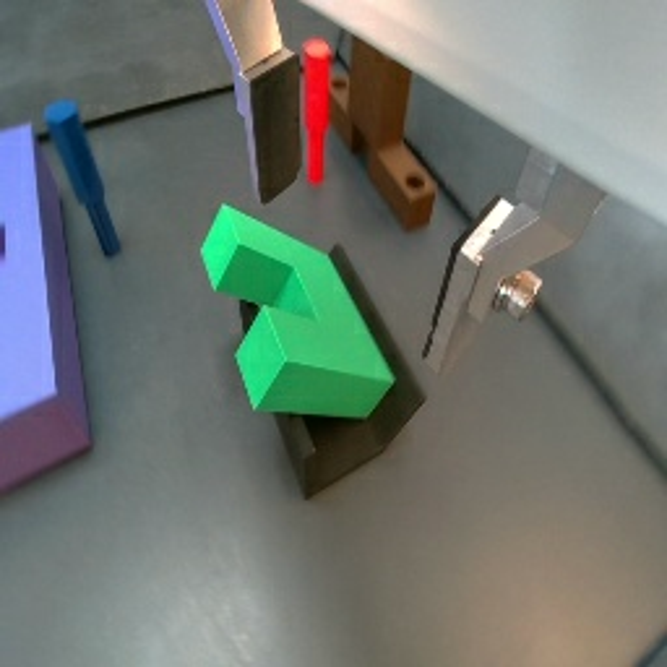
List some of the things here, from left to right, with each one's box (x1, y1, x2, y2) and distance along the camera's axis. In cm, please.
- purple block: [0, 125, 91, 492]; 23.0 cm
- blue peg: [44, 99, 120, 255]; 28.0 cm
- green plastic block: [201, 206, 393, 417]; 22.3 cm
- brown bracket: [240, 245, 425, 498]; 27.4 cm
- red peg: [302, 39, 331, 185]; 34.2 cm
- brown bracket: [331, 36, 435, 229]; 38.9 cm

